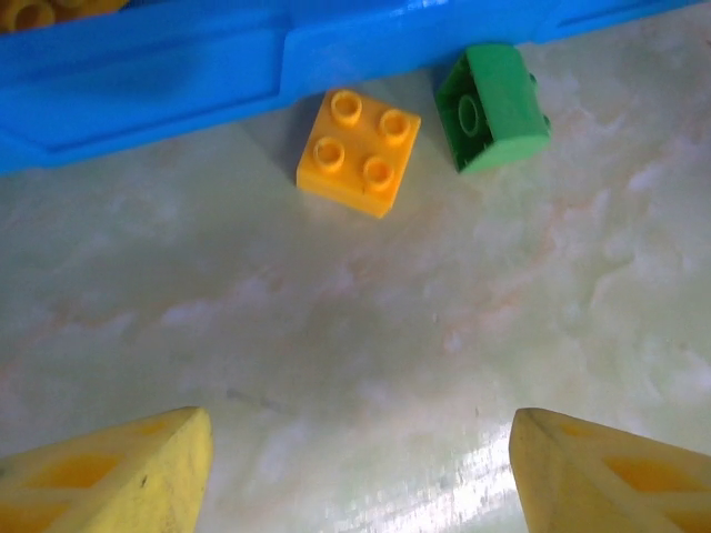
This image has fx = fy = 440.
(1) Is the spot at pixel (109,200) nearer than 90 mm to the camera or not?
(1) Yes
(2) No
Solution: (2) No
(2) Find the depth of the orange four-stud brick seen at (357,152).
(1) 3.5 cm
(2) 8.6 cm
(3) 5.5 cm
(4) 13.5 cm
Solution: (4) 13.5 cm
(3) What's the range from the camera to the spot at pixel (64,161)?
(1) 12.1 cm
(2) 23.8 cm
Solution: (1) 12.1 cm
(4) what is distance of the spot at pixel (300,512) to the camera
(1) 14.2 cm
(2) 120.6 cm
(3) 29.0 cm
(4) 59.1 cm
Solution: (1) 14.2 cm
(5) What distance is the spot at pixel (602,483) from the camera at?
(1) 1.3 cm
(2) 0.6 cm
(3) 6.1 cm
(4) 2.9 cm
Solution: (3) 6.1 cm
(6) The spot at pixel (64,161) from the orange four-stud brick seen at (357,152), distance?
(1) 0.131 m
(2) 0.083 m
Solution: (2) 0.083 m
